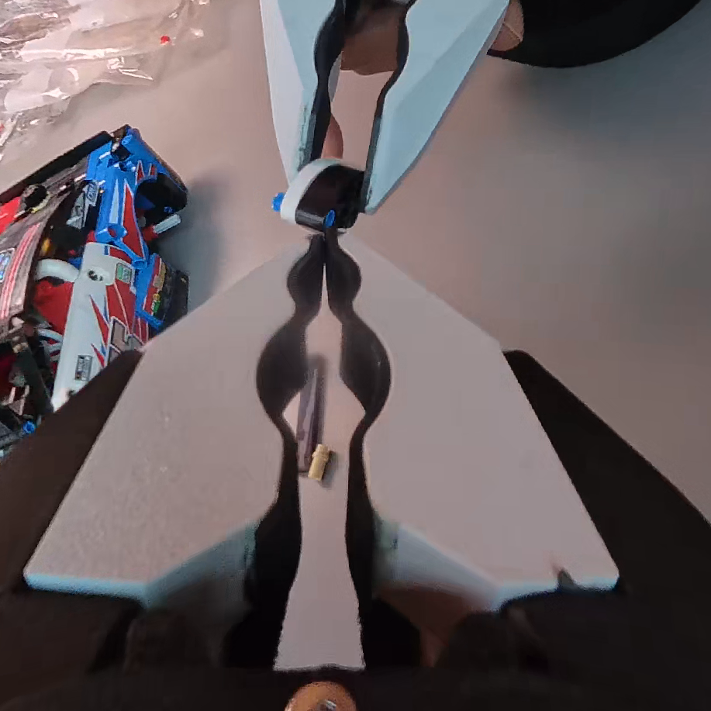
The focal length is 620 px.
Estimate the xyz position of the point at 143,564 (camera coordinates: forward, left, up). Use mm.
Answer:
(67, 23, -22)

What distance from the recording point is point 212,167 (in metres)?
0.358

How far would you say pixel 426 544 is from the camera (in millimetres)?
71

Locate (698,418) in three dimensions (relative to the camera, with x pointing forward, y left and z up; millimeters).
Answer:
(182, -95, -16)

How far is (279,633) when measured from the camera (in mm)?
208

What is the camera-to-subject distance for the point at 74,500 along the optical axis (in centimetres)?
7.3

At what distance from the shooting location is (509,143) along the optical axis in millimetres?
259

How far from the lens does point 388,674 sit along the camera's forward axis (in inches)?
2.23

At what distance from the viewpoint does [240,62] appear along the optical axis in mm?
401

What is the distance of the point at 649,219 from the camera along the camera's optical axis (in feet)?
0.703

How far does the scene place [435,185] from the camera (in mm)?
268

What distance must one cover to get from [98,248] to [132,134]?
77mm

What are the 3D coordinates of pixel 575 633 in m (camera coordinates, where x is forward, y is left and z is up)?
(0.064, -0.021, -0.026)
